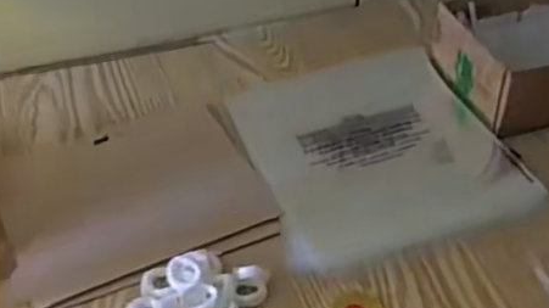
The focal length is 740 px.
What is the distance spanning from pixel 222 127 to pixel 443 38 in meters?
0.225

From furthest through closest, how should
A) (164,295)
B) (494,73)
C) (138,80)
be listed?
(138,80) → (494,73) → (164,295)

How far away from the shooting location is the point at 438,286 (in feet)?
1.775

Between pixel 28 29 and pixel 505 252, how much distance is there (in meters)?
0.508

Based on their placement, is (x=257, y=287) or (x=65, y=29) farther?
(x=65, y=29)

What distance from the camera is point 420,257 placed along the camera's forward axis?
563 millimetres

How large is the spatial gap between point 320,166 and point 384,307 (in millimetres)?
160

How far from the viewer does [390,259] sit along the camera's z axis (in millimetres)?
561

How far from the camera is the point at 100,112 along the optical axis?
697mm

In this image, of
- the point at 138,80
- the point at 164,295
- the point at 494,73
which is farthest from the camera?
the point at 138,80

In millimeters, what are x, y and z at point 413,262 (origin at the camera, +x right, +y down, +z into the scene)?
(105, 82, 560)

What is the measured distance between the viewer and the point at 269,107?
0.691 meters

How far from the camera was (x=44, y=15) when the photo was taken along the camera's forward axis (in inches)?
29.62

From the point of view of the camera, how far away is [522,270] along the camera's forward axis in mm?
550

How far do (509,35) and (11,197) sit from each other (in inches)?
20.04

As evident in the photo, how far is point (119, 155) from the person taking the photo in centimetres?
68.7

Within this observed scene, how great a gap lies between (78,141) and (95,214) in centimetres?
7.1

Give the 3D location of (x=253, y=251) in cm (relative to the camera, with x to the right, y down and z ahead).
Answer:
(-1.6, 7.5, 56.4)

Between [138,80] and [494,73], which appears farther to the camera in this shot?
[138,80]

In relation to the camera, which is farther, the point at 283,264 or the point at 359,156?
the point at 359,156

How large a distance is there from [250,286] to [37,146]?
26.9 cm

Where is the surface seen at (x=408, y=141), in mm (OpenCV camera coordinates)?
(119, -11, 660)

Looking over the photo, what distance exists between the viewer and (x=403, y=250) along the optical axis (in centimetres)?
56.8
